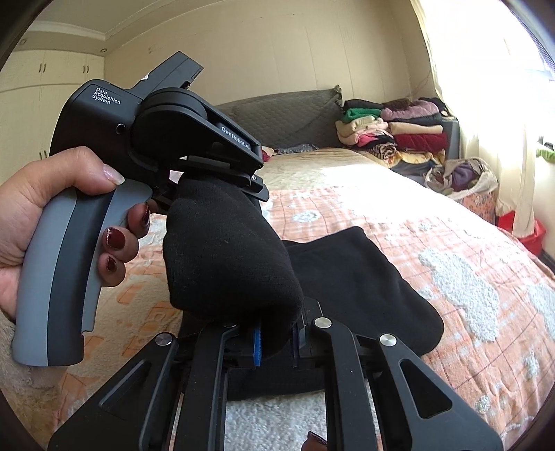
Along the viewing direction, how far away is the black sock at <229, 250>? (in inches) 3.1 in.
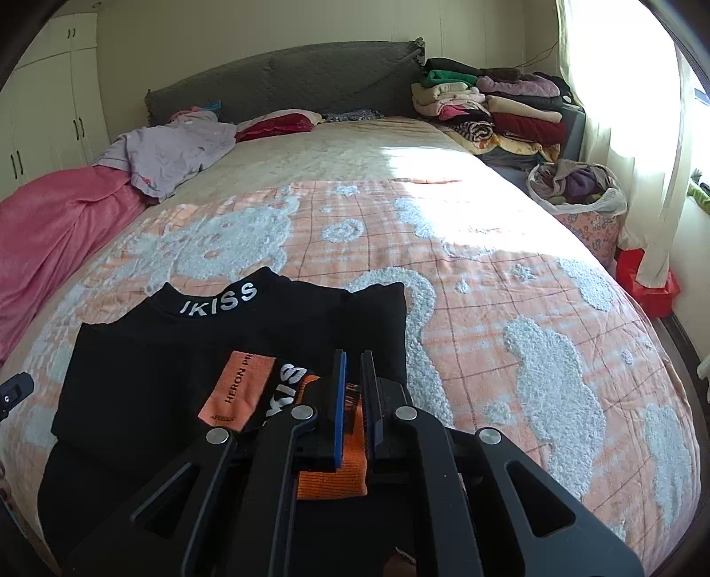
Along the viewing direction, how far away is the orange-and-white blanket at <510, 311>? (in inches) 9.7 in.
